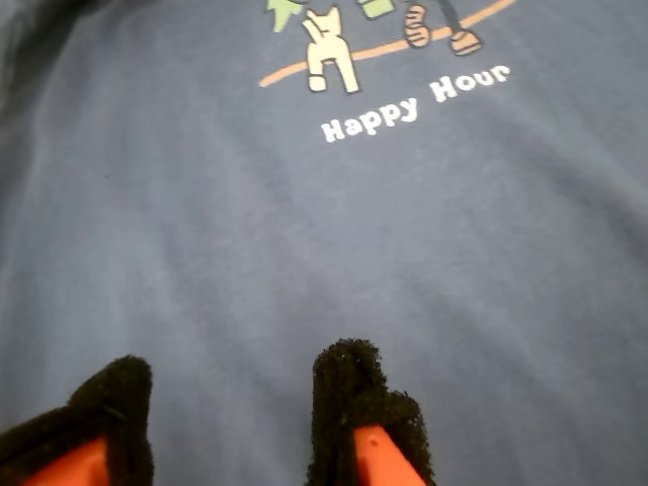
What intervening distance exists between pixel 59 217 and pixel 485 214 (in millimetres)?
178

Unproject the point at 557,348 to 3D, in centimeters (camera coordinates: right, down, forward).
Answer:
(8.3, 3.4, 10.9)

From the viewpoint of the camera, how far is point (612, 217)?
0.113m

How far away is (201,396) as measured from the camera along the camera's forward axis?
4.95 inches

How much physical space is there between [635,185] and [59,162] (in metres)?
0.233

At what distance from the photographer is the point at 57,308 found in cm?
14.6

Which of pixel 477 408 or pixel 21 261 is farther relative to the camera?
pixel 21 261

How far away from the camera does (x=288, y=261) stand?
5.20 inches

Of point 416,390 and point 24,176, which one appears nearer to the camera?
point 416,390

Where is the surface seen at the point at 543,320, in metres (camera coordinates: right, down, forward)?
(0.080, 0.025, 0.111)

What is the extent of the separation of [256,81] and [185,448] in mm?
149

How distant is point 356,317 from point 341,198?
0.149ft

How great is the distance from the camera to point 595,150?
0.119 metres

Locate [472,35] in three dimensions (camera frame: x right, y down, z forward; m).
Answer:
(0.071, -0.082, 0.137)

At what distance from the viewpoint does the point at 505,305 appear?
0.375 feet

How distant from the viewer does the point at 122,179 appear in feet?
0.509

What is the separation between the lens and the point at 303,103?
14.6 centimetres

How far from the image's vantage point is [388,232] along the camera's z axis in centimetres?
12.7

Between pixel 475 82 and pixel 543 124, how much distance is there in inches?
1.14

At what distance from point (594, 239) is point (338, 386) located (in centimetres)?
9.9
